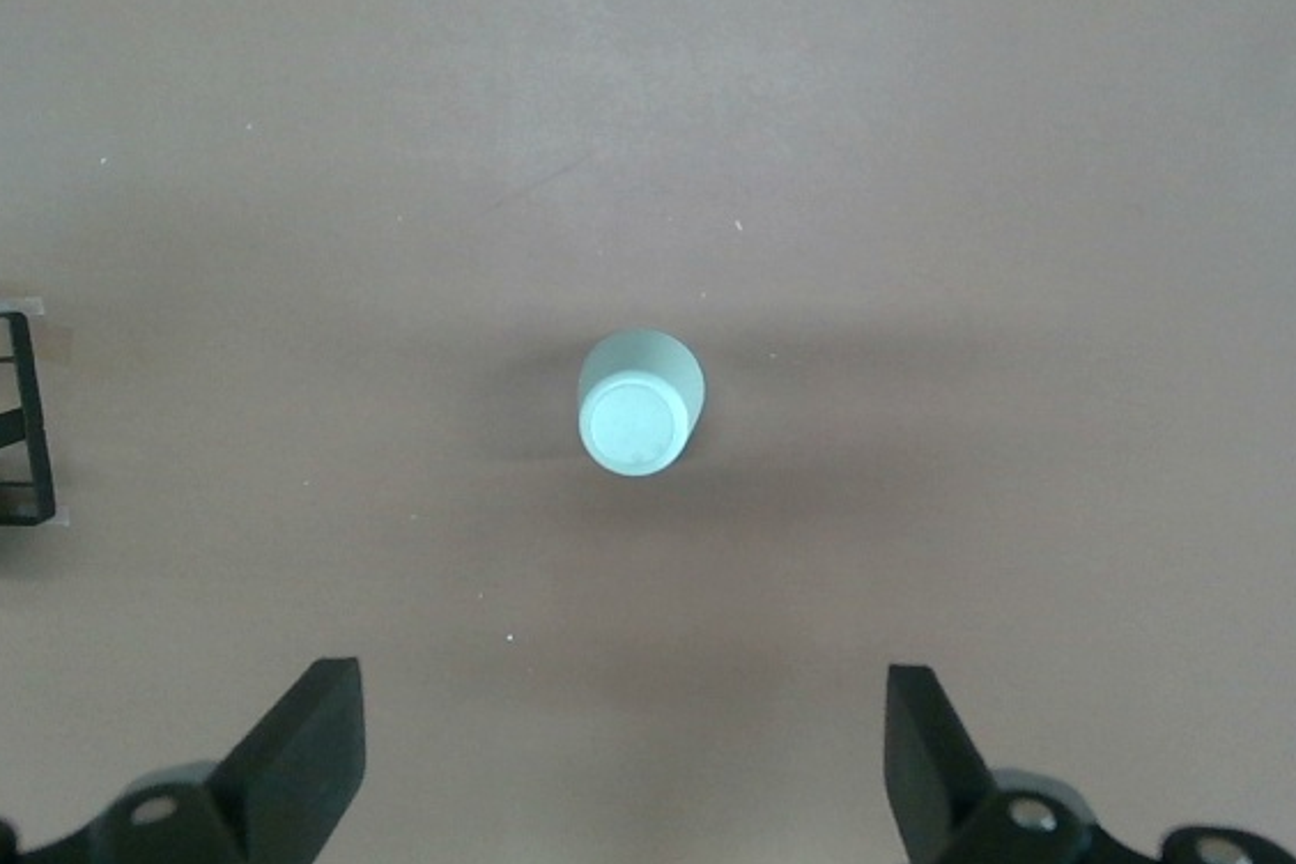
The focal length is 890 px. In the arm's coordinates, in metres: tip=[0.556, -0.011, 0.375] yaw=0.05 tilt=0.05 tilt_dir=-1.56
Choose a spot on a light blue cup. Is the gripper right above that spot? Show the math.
Light blue cup: at (644, 387)
Spot straight below the gripper: (666, 386)
Error right in the picture ≈ -0.011 m
Error up in the picture ≈ 0.001 m
Picture right, in the arm's axes = (cos(yaw), sin(yaw)) = (cos(0.05), sin(0.05)) = (0.999, 0.050)
Picture up, in the arm's axes = (-sin(yaw), cos(yaw)) = (-0.050, 0.999)
Move = error right × picture right + error up × picture up = -0.011 × (0.999, 0.050) + 0.001 × (-0.050, 0.999) = (-0.011, 0.000) m
Target = tip + move = (0.556, -0.011) + (-0.011, 0.000) = (0.545, -0.011) m
Distance to move = √((-0.011)² + 0.000²) = 0.011 m
Lined up (within 0.02 m)? 0.011 < 0.02, so yes
